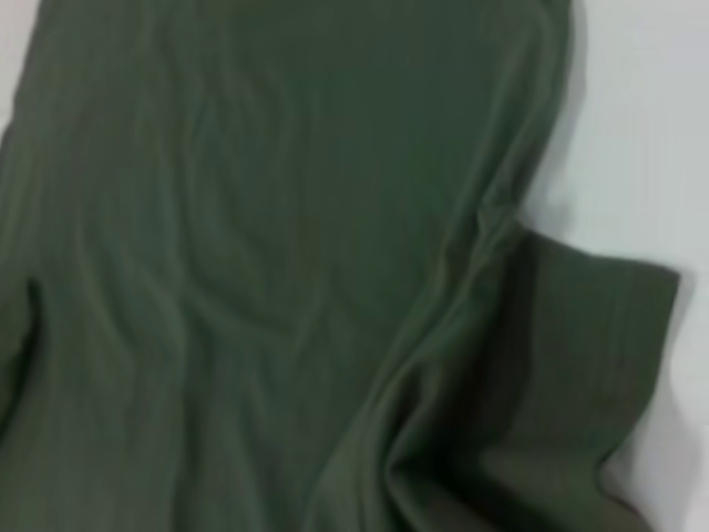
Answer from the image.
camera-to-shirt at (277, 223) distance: 0.392m.
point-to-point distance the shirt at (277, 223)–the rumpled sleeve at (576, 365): 0.193m.
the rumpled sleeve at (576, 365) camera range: 0.271m.
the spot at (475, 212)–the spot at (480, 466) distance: 0.113m.
